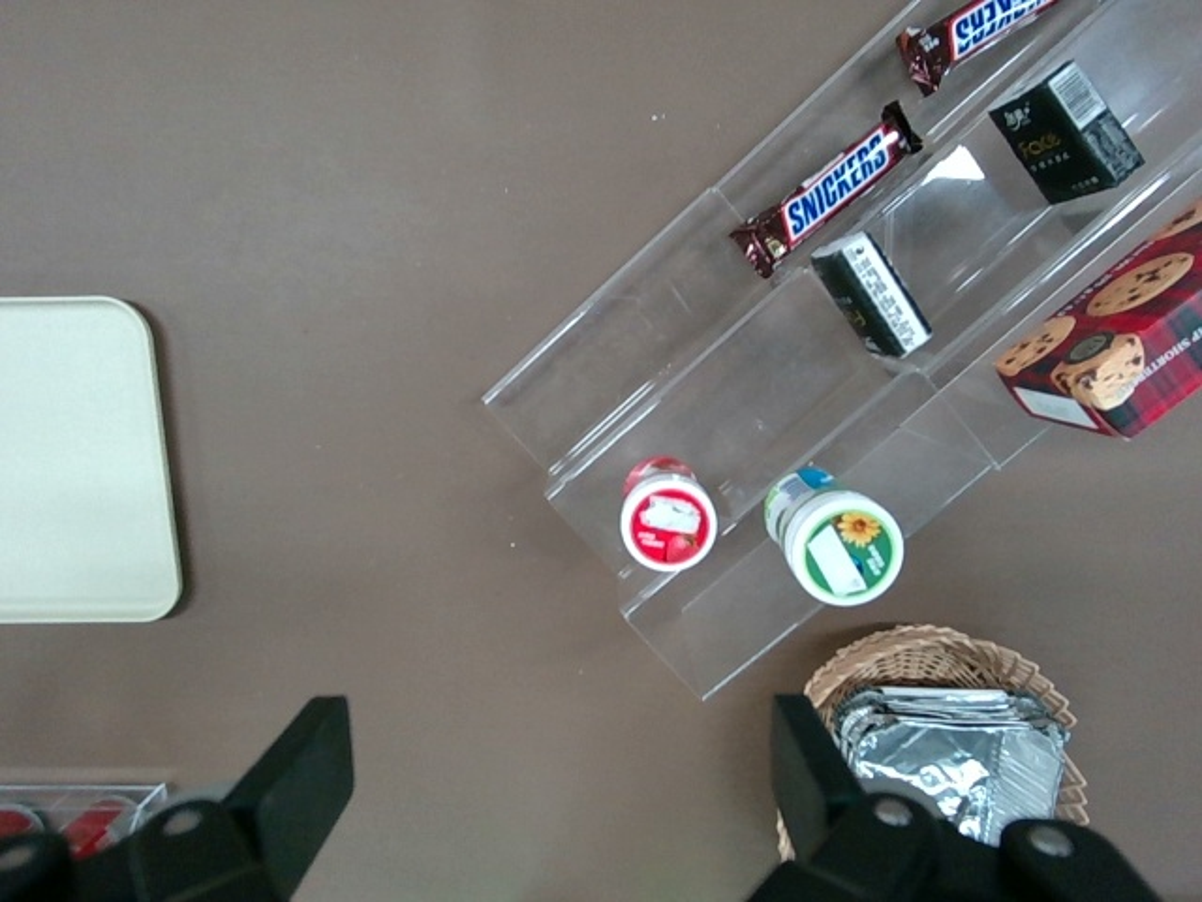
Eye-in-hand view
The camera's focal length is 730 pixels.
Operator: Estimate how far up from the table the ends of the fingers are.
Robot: about 42.8 centimeters
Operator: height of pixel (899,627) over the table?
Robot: about 2.1 centimeters
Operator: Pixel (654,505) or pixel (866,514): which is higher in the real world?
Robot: pixel (866,514)
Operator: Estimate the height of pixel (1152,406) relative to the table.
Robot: about 23.5 centimeters
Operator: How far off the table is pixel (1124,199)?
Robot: about 11.0 centimeters
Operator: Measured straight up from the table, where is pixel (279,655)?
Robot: about 0.0 centimeters
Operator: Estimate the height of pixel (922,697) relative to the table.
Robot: about 6.8 centimeters
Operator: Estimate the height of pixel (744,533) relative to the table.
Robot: about 11.7 centimeters
